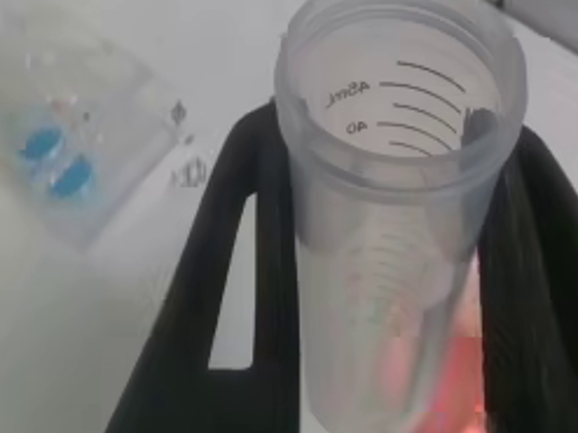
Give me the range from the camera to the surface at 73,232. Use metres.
The surface at 73,232 sits about 0.417 metres away.
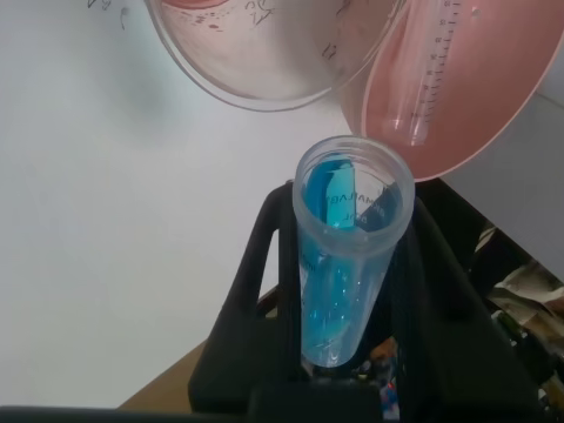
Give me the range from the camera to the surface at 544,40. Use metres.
The surface at 544,40 sits about 0.230 metres away.
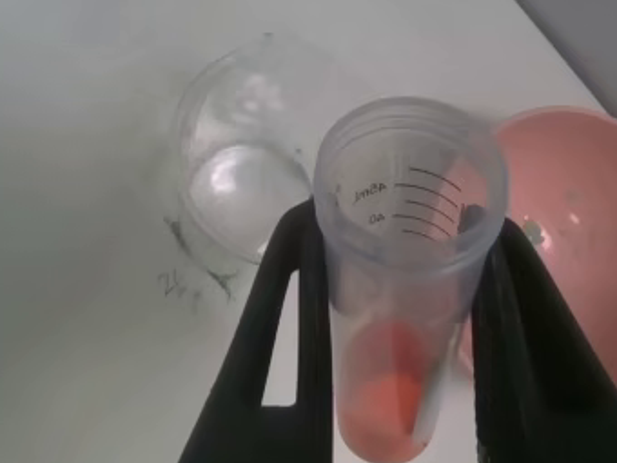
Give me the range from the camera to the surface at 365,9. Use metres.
The surface at 365,9 sits about 0.337 metres away.
